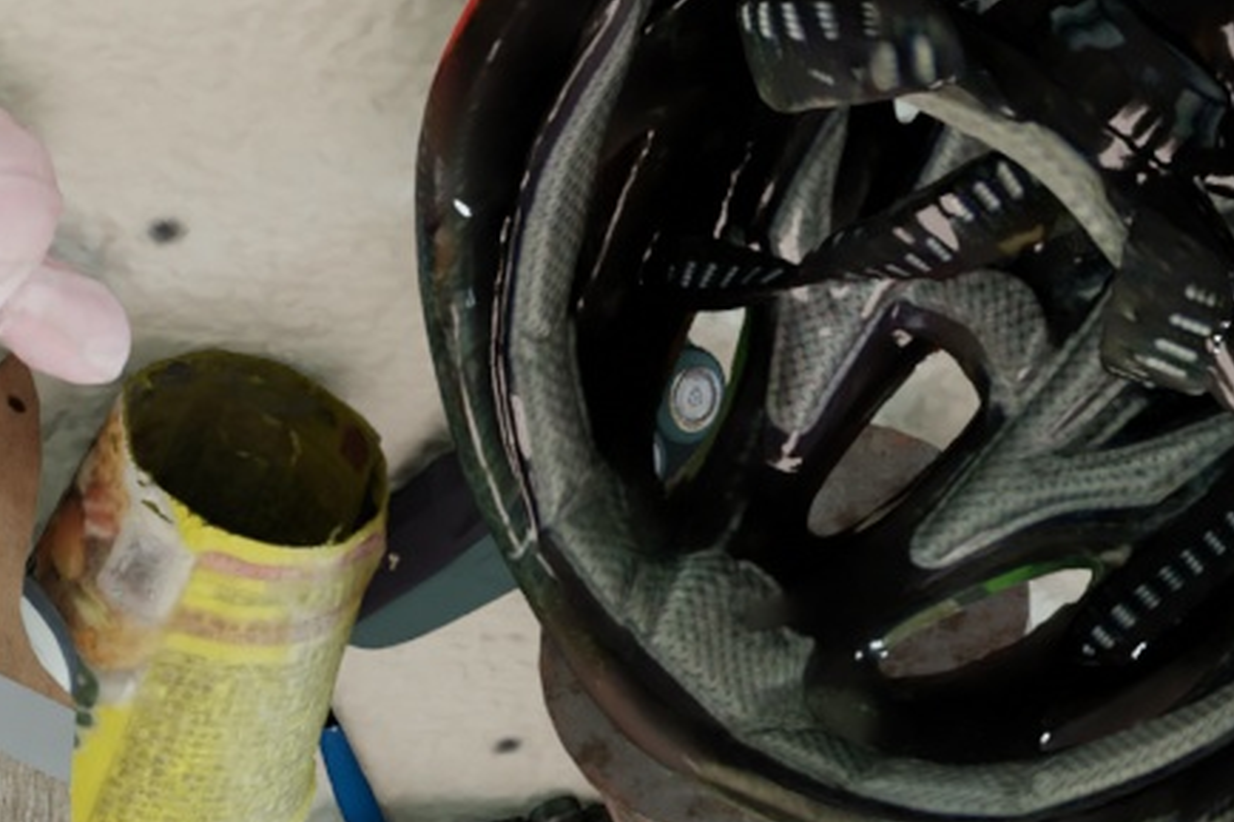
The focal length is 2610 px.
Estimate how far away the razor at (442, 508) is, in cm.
65.6
